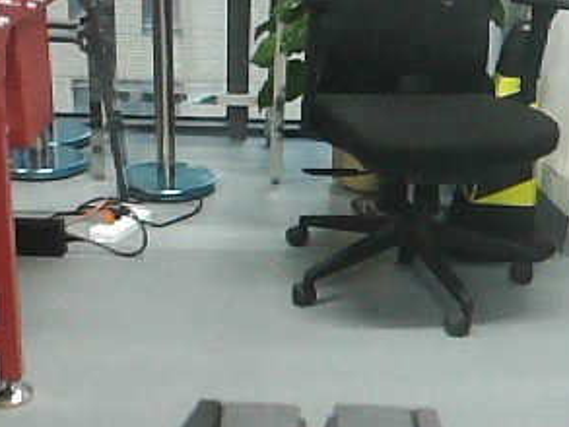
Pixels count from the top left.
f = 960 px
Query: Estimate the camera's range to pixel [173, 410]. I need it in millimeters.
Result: 1782 mm or so.
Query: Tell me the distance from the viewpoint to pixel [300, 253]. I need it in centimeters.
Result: Somewhere near 254.5 cm.
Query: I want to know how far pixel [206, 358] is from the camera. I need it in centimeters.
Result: The camera is 198.4 cm from pixel [206, 358].
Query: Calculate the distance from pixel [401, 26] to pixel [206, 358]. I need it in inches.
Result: 38.0 in or so.
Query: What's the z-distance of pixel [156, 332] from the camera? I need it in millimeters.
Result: Looks like 2084 mm.
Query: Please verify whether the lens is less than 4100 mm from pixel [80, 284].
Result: Yes.
